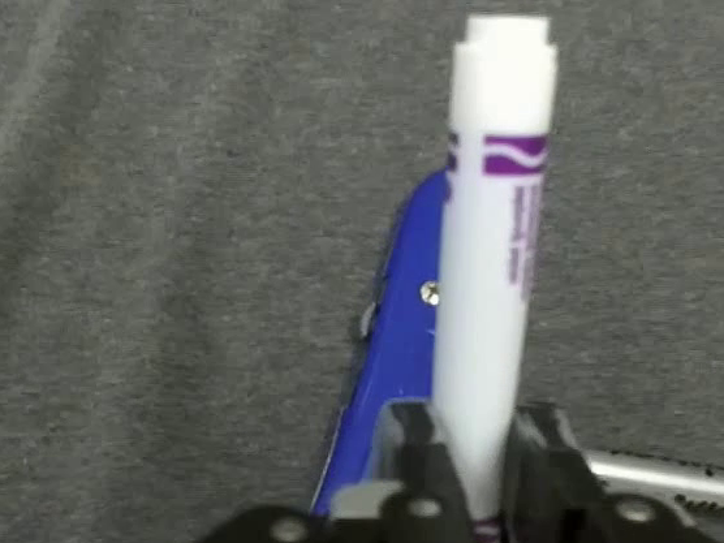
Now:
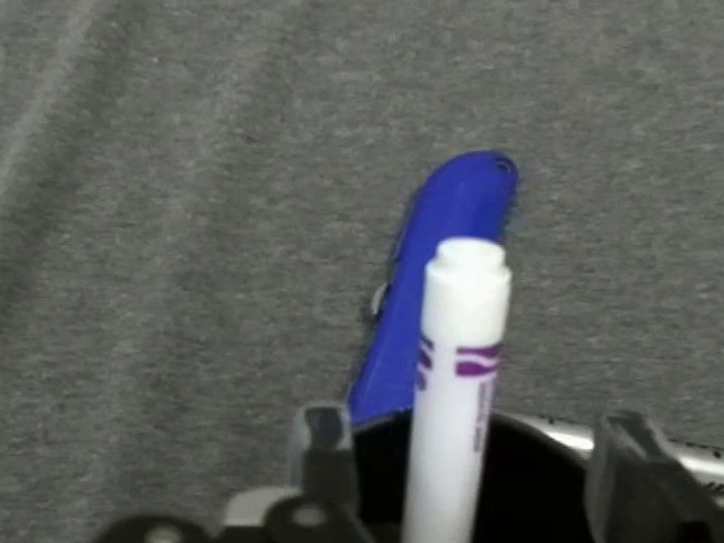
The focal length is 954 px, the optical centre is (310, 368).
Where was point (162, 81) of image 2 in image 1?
[137, 92]
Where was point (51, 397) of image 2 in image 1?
[35, 431]
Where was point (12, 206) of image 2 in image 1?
out of view
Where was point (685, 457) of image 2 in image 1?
[678, 476]
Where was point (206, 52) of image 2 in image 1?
[182, 60]
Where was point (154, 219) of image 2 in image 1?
[134, 239]
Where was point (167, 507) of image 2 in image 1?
[159, 541]
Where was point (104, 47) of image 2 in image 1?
[76, 57]
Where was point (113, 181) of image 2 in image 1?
[91, 200]
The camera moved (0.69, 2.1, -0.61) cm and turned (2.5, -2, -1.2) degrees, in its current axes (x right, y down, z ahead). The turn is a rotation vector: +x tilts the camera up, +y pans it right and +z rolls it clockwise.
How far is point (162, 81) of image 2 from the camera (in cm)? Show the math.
Match in image 1: (137, 92)
Lens distortion: small
Corrected for the turn = (137, 92) rotated by (-2.5, 2, 1.2) degrees = (178, 135)
Shift in y = 135 - 81 = 54 px
Pixels from centre = 135 - 368 = -233 px
Depth = (focal length × move down - pixels from centre × move ahead) / shift = (954 × 2.1 - (-233) × (-0.61)) / 54 = (2003.4 - 142.13) / 54 = 1861.27 / 54 = 34.5 cm
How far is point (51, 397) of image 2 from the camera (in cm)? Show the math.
Match in image 1: (35, 431)
Lens distortion: small
Corrected for the turn = (35, 431) rotated by (-2.5, 2, 1.2) degrees = (68, 467)
Shift in y = 467 - 397 = 70 px
Pixels from centre = 467 - 368 = 99 px
Depth = (focal length × move down - pixels from centre × move ahead) / shift = (954 × 2.1 - 99 × (-0.61)) / 70 = (2003.4 - (-60.39)) / 70 = 2063.79 / 70 = 29.5 cm
